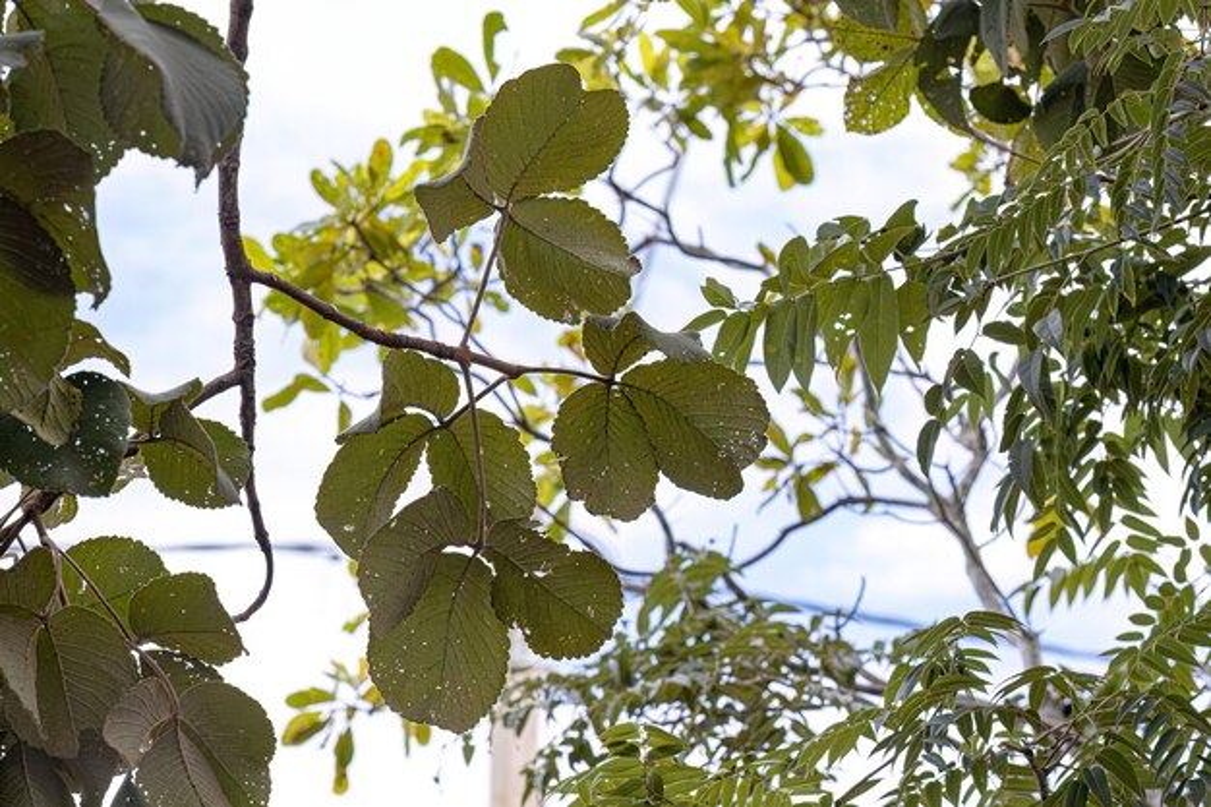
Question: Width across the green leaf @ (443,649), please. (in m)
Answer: 0.087 m

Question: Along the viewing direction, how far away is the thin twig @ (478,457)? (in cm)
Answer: 126.0 cm

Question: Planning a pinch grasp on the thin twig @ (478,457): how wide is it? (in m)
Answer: 0.003 m

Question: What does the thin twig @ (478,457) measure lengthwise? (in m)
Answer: 0.110 m

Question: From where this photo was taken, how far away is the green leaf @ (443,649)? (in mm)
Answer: 1285 mm

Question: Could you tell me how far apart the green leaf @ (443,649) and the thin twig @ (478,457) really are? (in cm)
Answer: 12.2 cm

